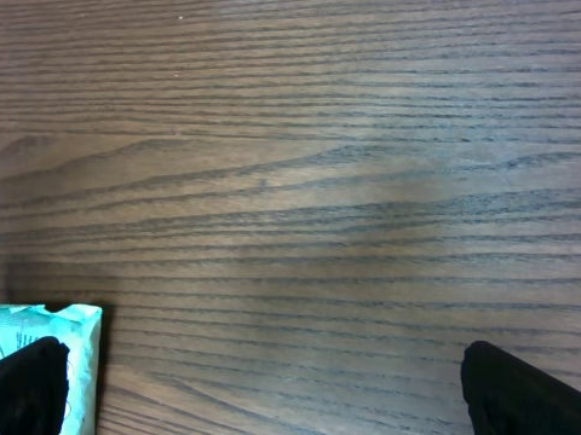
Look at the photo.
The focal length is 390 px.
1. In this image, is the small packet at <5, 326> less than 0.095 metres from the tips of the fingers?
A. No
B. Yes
A. No
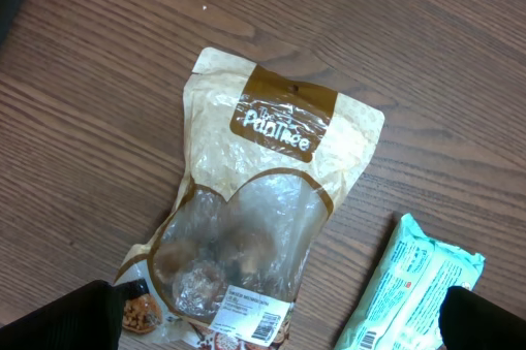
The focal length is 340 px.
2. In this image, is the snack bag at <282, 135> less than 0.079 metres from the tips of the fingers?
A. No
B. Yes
A. No
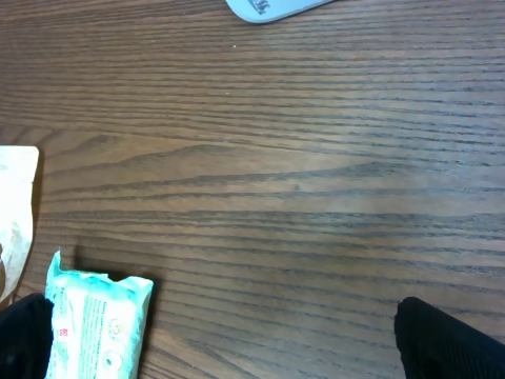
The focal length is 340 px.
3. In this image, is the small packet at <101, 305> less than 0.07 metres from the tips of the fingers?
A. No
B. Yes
A. No
